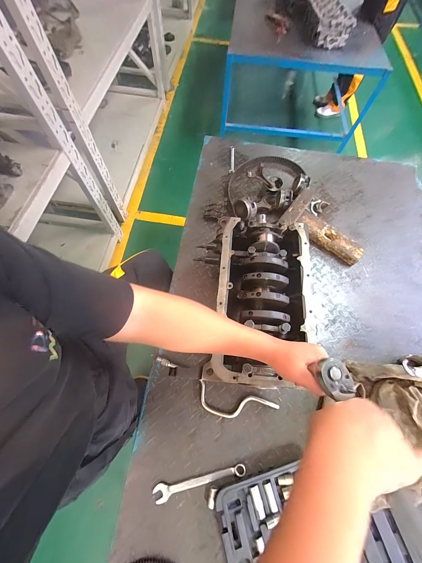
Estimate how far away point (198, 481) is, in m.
0.58
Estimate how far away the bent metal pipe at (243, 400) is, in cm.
66.2
